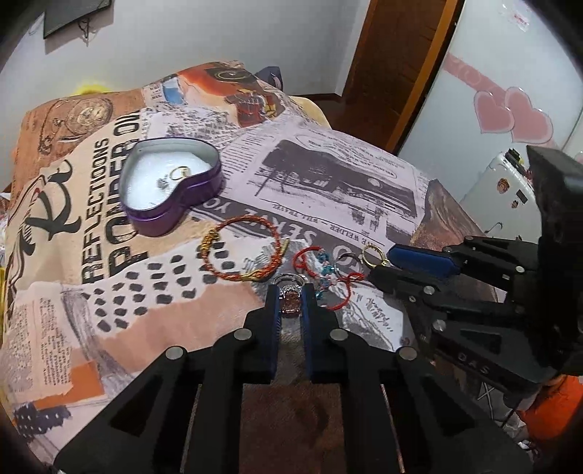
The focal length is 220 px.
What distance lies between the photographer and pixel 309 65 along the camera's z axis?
147.1 cm

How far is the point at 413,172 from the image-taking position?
0.264 meters

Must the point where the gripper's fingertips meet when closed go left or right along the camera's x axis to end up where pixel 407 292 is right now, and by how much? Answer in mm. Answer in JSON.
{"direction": "right", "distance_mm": 72}

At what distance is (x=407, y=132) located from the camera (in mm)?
1010

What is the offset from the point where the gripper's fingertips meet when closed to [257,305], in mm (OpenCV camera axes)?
(-22, 11, 9)

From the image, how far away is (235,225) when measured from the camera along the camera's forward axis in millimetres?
177

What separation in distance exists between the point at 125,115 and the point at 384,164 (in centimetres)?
39.1

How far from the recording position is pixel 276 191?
0.207m

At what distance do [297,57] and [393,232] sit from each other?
1.810m

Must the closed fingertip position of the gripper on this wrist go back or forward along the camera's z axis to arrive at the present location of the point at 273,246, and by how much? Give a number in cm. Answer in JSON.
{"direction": "forward", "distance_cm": 3.5}

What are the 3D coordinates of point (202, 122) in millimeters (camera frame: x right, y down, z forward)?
(-128, -160, 273)

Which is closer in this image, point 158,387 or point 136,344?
point 158,387

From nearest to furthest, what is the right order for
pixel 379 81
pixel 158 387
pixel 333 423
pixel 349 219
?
pixel 158 387, pixel 333 423, pixel 349 219, pixel 379 81

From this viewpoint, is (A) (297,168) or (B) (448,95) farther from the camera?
(B) (448,95)

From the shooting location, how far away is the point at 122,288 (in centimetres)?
12.8

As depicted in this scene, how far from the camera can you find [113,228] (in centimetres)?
15.7

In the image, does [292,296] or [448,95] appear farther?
[448,95]

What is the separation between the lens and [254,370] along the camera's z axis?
0.066m

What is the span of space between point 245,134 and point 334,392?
11.37 inches

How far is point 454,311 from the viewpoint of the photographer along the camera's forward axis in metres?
0.092

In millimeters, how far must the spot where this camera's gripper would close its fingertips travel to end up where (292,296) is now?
9

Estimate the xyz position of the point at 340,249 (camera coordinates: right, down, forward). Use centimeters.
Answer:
(3.7, 1.1, 17.0)

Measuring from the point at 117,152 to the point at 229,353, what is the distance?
27.9cm

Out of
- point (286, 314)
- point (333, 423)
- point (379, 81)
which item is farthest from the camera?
point (379, 81)

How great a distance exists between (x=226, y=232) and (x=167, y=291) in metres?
0.066

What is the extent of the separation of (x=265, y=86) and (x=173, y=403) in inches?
25.75

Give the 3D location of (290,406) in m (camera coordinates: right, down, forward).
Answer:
(-0.001, 0.096, 0.098)
